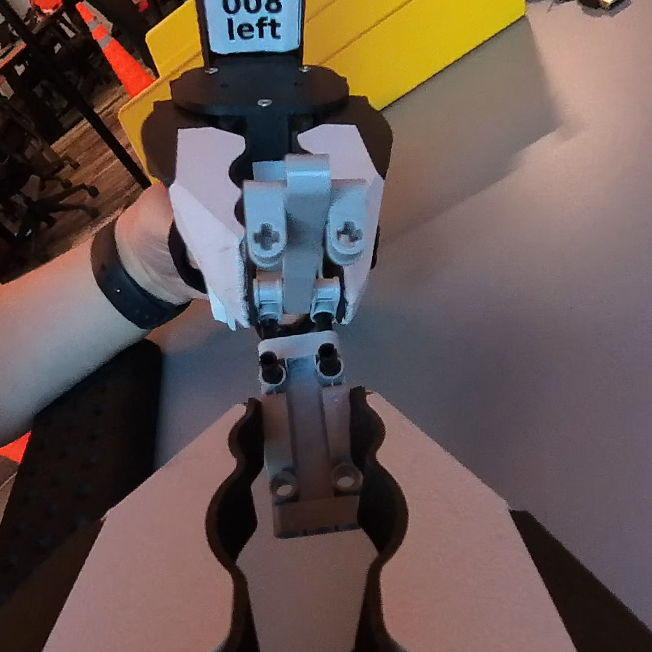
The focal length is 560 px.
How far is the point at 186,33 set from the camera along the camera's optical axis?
592 millimetres

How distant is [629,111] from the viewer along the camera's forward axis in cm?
30.5

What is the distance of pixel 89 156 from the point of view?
451.4 cm

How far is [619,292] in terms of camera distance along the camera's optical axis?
0.740 ft

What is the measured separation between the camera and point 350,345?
286 mm

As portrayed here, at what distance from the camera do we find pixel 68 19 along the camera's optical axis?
5.590 metres

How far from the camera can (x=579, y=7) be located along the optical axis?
1.343 feet

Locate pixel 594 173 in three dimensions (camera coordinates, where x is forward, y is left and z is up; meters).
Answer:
(0.285, -0.123, 0.065)

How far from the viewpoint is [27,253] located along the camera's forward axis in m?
3.662

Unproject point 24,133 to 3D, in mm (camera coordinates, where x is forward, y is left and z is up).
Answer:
(3592, 1780, 1053)

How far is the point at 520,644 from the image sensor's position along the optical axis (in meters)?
0.065

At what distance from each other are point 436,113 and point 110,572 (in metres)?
0.389

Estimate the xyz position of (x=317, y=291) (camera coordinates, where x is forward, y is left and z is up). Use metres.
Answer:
(0.160, 0.003, 0.007)
